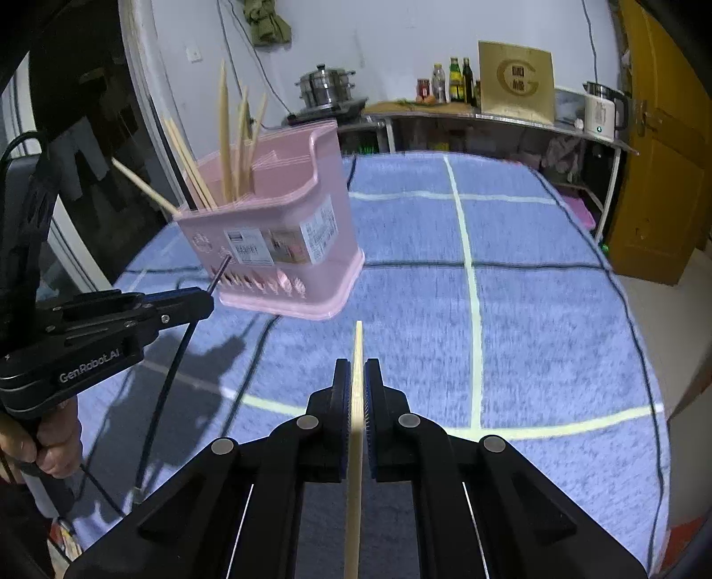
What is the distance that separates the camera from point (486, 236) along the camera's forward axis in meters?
0.27

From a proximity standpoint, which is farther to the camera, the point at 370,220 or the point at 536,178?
the point at 536,178

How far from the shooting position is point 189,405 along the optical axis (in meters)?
0.19

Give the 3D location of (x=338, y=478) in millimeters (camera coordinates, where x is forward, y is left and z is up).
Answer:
(65, 4, -50)

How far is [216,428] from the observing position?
0.17 m

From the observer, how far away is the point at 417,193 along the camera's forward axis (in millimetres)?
361

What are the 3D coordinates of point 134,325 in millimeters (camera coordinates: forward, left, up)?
(98, 104, -12)

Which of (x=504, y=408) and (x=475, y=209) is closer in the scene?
(x=504, y=408)

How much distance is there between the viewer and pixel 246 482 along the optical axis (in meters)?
0.06

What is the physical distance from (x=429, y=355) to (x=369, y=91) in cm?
154.7

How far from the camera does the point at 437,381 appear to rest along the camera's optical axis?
0.559 feet

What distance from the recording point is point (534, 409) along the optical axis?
13.8cm

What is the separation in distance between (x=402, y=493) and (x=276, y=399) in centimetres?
10.8

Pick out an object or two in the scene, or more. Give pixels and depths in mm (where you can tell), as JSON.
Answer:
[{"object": "steel pot", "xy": [324, 84], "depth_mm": 963}, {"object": "pale wooden chopstick", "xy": [356, 401]}, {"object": "gold box", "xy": [516, 82]}, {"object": "white kettle", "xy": [600, 111]}, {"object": "pink utensil basket", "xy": [285, 249], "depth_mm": 188}, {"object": "counter", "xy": [489, 116], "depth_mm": 755}]

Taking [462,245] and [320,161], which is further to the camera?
[462,245]

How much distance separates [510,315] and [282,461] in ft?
0.64

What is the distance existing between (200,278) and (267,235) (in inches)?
7.22

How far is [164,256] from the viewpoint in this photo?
0.39 metres
